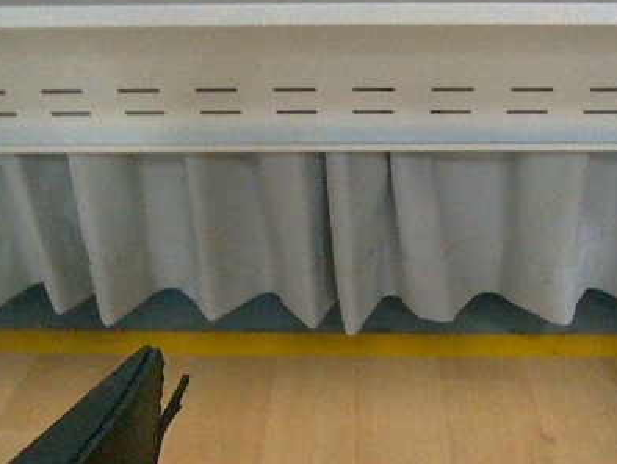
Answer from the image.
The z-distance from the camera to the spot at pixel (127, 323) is 38.4 in.
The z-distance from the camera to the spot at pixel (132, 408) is 3.5 in.
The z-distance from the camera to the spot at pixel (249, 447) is 30.4 in.
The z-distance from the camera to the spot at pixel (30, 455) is 3.0 in.
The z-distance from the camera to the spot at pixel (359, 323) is 33.2 in.
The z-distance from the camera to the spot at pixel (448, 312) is 35.1 in.
